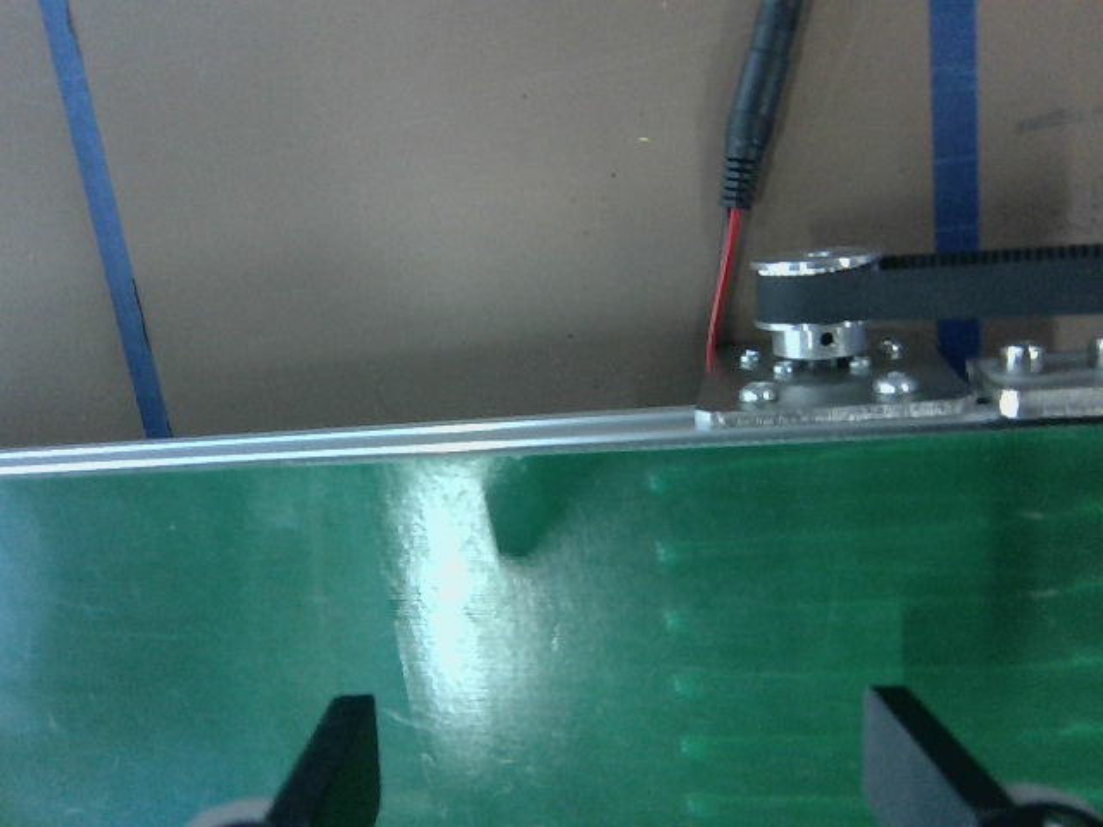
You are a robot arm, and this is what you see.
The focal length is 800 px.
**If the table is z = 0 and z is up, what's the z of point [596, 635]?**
Its height is 7.0 centimeters.

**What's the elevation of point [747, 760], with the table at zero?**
It's 6.9 centimeters up.

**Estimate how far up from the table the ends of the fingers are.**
I'd estimate 7.7 centimeters.

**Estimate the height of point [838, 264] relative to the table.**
It's 4.4 centimeters up.

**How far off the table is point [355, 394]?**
It's 0.0 centimeters up.

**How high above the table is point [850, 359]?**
It's 3.8 centimeters up.

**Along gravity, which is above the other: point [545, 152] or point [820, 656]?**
It's point [820, 656].

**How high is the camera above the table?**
It's 21.4 centimeters up.

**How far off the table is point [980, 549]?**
It's 7.0 centimeters up.

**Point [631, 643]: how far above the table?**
It's 7.0 centimeters up.

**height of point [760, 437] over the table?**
It's 7.0 centimeters up.

